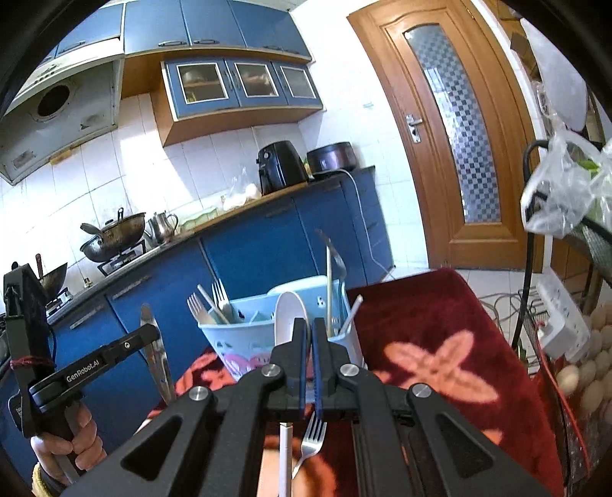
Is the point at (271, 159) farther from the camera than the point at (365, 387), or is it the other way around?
The point at (271, 159)
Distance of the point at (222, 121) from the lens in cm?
106.6 centimetres
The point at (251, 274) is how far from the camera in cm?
89.5 centimetres
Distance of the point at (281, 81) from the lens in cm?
116.2 centimetres
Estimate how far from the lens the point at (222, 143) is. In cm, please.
126.6 centimetres
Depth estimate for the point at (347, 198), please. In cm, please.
130.0 centimetres
